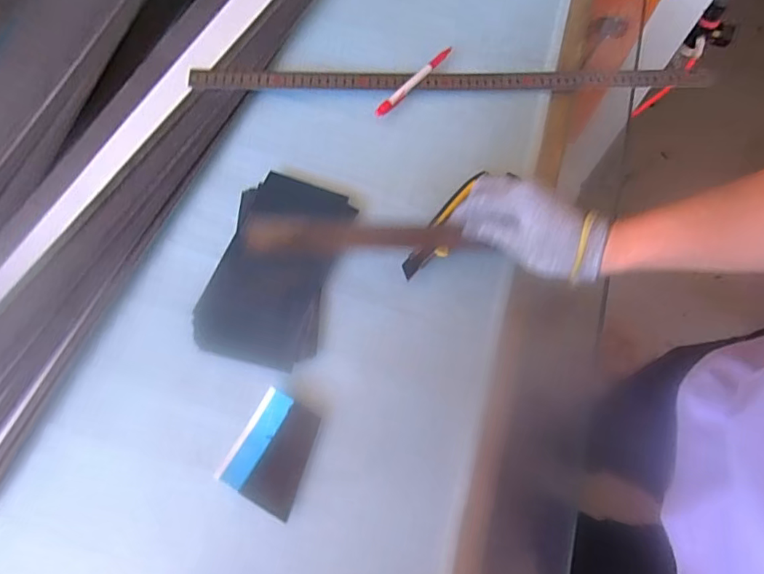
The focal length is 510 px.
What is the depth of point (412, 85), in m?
0.588
